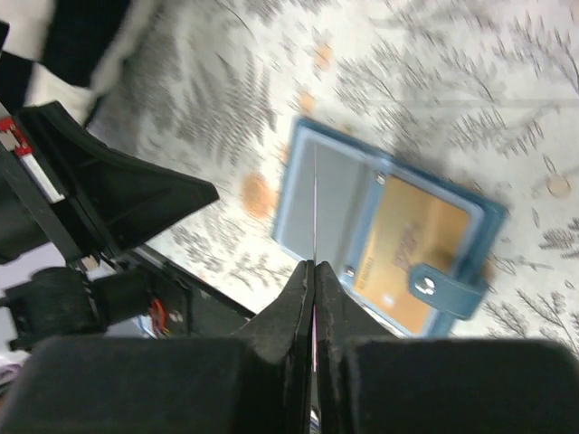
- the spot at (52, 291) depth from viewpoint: 0.432 meters
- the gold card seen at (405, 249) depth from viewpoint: 0.232 meters
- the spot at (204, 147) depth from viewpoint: 0.391 meters
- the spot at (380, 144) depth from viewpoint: 0.246 meters
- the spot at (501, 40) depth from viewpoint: 0.186 meters
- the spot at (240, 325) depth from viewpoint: 0.394 meters
